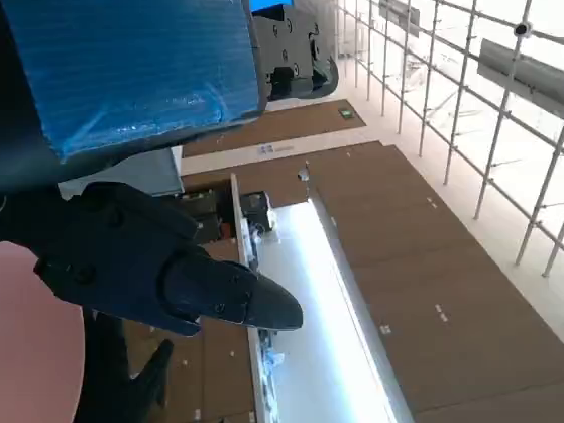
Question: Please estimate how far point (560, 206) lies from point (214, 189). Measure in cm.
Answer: About 251.3 cm

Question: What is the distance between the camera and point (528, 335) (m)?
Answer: About 2.062 m

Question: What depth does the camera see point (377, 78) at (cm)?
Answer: About 454.8 cm

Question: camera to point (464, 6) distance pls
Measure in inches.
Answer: About 124.4 in

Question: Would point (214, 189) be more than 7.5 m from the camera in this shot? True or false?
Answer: False

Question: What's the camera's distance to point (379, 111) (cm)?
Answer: About 444.2 cm

